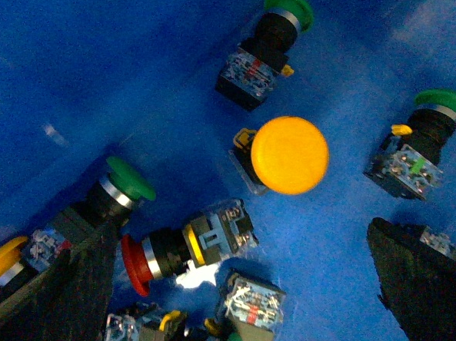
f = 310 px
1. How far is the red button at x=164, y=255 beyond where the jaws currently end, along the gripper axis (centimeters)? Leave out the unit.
4.7
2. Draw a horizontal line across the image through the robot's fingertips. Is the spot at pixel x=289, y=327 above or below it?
below
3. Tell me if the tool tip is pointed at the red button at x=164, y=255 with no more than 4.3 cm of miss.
no
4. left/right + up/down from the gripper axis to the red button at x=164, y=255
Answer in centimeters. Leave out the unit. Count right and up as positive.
[-3.5, -6.3]
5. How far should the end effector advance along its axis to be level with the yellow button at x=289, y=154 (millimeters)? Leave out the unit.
49
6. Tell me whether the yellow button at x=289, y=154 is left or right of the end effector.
right
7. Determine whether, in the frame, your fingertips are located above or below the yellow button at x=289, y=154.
below
